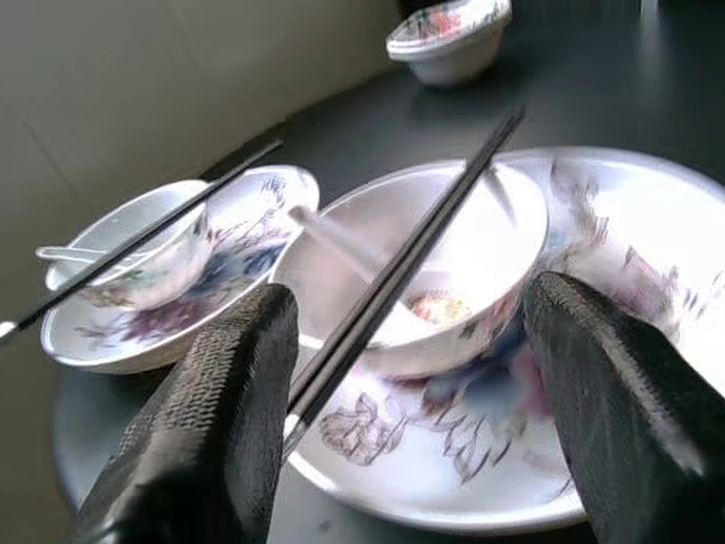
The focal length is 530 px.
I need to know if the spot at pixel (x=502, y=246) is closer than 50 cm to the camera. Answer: Yes
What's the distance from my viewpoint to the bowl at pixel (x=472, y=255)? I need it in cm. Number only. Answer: 26.6
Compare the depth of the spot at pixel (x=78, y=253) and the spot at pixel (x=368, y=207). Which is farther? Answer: spot at pixel (x=78, y=253)
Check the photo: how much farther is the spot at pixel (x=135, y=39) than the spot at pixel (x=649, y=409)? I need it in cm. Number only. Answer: 50.9
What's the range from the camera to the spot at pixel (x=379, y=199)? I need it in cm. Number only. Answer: 29.6
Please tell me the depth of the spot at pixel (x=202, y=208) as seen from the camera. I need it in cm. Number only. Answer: 38.2
